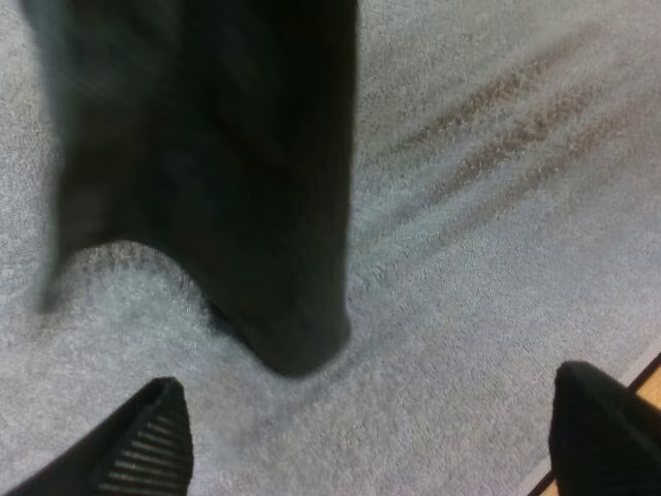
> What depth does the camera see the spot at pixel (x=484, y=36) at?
46 centimetres.
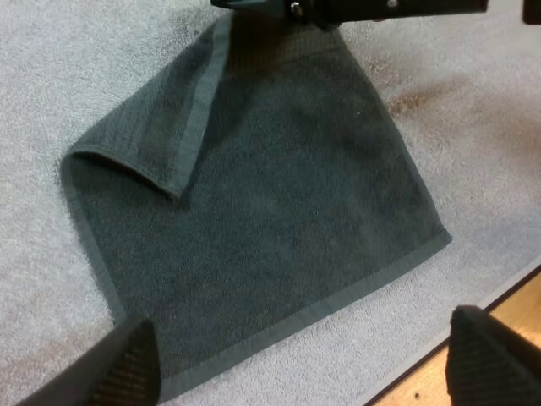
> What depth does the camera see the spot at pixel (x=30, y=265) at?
34 centimetres.
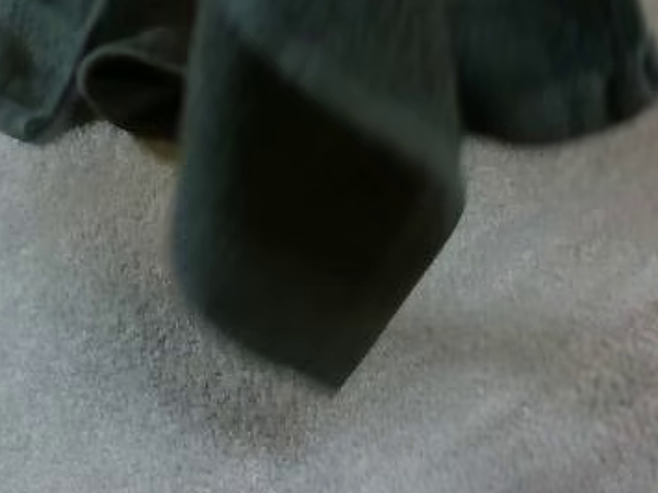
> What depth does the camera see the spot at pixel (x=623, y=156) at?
55 centimetres.
